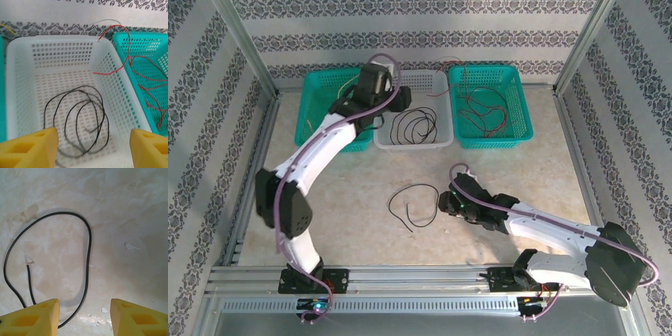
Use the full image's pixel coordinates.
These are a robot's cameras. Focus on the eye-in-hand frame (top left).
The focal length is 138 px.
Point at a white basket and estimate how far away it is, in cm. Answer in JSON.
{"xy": [53, 39], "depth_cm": 34.7}
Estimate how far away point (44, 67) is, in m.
0.40
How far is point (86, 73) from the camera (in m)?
0.44
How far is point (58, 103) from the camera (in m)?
0.37
